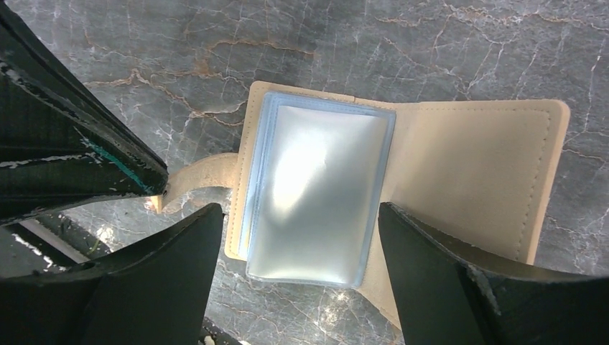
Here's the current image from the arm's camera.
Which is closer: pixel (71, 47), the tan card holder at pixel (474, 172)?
the tan card holder at pixel (474, 172)
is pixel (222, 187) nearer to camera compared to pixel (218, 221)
no
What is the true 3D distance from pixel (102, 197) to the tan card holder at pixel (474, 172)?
roughly 14.4cm
